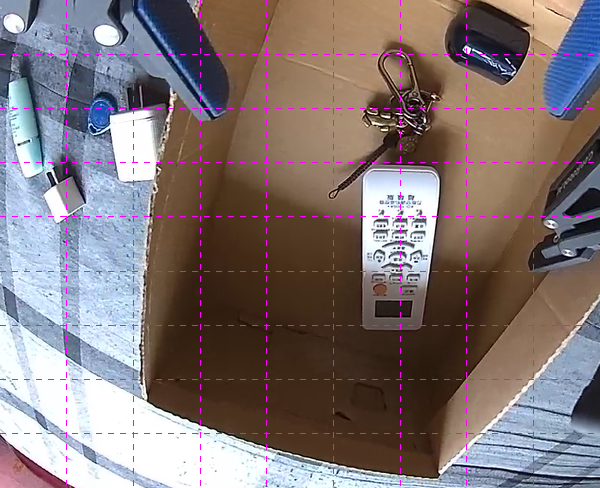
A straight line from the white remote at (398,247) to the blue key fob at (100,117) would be 247 millimetres long.
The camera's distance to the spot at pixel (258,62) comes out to 227 millimetres.
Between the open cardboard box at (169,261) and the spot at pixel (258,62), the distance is 133 millimetres.
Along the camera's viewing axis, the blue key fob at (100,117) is 265 millimetres out.
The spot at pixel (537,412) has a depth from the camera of 338 millimetres.
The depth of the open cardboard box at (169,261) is 210 millimetres.
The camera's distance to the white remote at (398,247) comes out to 247 millimetres.
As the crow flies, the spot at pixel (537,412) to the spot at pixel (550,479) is 206 millimetres.
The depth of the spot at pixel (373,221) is 240 millimetres.
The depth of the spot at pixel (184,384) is 249 millimetres.
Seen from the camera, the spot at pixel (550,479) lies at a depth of 405 millimetres.
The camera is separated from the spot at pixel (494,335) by 226 millimetres.
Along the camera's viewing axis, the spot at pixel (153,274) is 187 millimetres out.
